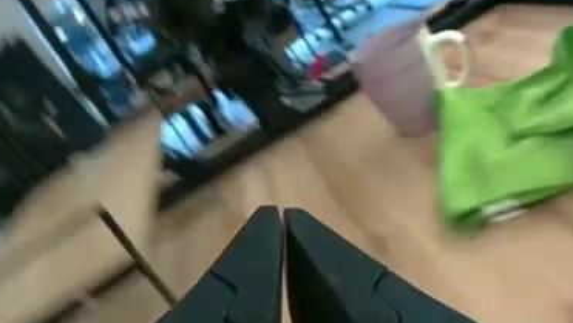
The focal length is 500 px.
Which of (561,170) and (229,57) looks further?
(229,57)

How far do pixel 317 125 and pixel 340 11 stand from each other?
425.3 centimetres

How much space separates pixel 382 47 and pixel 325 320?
490 mm

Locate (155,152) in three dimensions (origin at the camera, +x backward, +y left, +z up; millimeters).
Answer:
(-472, 126, 9)

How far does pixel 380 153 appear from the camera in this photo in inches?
21.88

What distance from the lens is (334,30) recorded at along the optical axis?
188.41 inches

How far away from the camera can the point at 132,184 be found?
404mm

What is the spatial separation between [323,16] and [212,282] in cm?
487.8

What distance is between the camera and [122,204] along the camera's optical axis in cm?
36.9

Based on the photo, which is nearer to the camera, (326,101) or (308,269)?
(308,269)

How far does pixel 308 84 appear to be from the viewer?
809 mm

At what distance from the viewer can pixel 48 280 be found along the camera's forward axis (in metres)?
0.312

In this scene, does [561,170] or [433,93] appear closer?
[561,170]

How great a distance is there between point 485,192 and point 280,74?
16.96 inches

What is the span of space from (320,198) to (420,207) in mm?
136

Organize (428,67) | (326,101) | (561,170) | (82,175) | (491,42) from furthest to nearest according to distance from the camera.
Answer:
1. (326,101)
2. (491,42)
3. (82,175)
4. (428,67)
5. (561,170)

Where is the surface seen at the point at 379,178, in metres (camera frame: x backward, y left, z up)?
(-0.515, -0.091, -0.017)

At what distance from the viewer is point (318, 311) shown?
8.2cm

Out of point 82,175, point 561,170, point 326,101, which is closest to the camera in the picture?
point 561,170

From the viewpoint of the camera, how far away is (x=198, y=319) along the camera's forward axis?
0.061 m

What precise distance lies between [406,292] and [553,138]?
0.359 m

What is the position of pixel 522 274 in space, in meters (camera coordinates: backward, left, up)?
(-0.323, -0.144, -0.069)

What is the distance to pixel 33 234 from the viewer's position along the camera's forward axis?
443 mm
